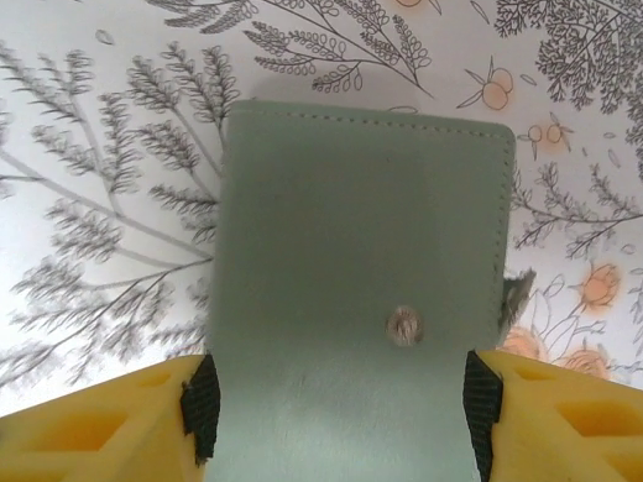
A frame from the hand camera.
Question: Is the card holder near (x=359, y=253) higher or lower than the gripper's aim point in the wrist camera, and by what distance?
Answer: up: 0.3 inches

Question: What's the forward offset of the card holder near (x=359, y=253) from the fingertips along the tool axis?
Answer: approx. 1.3 inches

